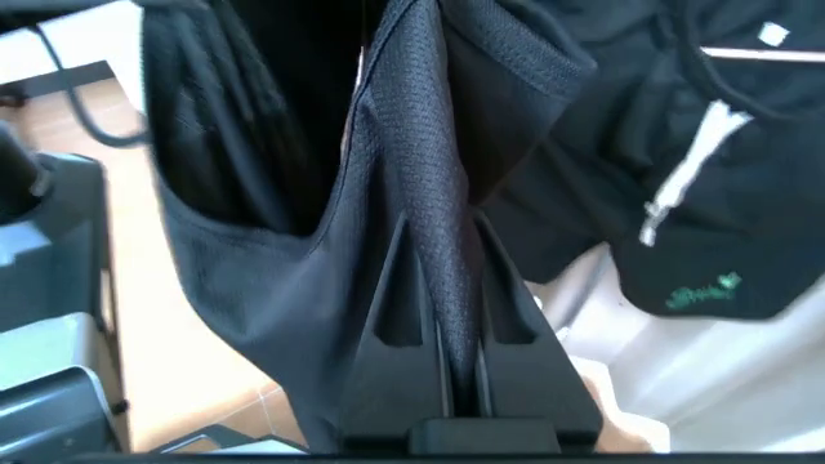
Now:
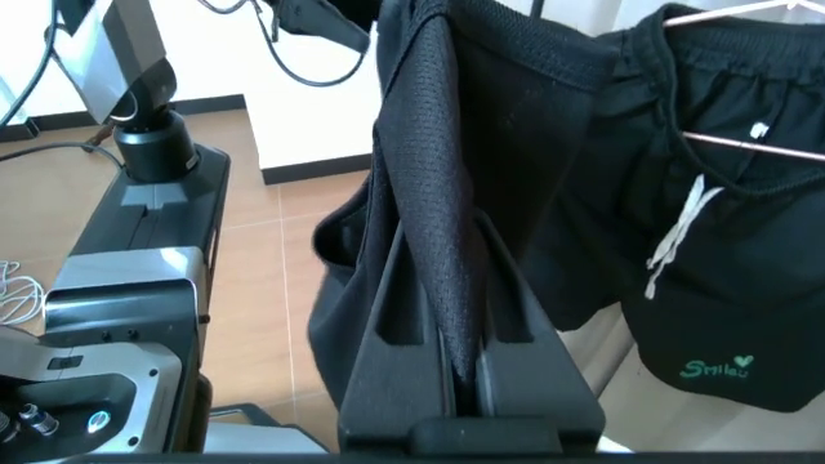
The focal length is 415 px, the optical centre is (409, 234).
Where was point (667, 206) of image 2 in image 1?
[670, 141]
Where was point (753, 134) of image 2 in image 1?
[767, 39]
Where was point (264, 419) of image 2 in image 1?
[234, 437]
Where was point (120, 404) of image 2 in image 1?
out of view
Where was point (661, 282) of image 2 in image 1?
[662, 227]
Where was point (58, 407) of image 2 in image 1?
out of view
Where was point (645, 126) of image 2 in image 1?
[643, 48]
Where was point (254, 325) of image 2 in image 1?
[194, 329]
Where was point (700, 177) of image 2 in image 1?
[716, 104]
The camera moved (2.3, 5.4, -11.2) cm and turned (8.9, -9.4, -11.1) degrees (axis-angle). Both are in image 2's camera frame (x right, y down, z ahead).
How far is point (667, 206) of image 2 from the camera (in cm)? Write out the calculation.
In image 1: (670, 141)
Lens distortion: small
Corrected for the turn = (670, 141) rotated by (-8.9, 9.4, 11.1) degrees = (781, 264)
Disparity in x = 781 - 667 = 114 px
Pixels from centre = 781 - 409 = 372 px
Depth = (focal length * move right - pixels from centre * move ahead) / disparity = (415 * 2.3 - 372 * (-11.2)) / 114 = (954.5 - (-4166.4)) / 114 = 5120.9 / 114 = 44.9 cm
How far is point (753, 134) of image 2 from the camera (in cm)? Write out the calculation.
In image 1: (767, 39)
Lens distortion: too large to triangulate
Depth by eye ~ 41.9 cm
